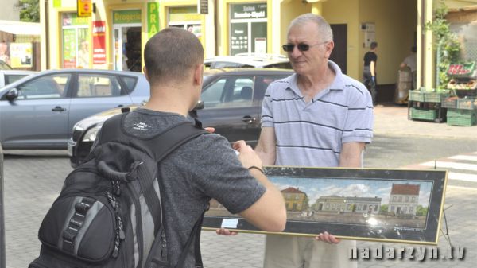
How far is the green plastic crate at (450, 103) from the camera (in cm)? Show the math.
Endpoints: (441, 102), (456, 102)
Actual size ≈ 35.9 cm
Size in pixels = 456 - 441 = 15 px
Focal length ≈ 780 px
Distance = focal length * actual size / size in pixels = 780 * 35.9 / 15 = 1866.8 cm
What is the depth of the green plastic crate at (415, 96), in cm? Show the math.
Endpoints: (408, 95), (423, 95)
Actual size ≈ 38.0 cm
Size in pixels = 423 - 408 = 15 px
Distance = focal length * actual size / size in pixels = 780 * 38.0 / 15 = 1976.0 cm
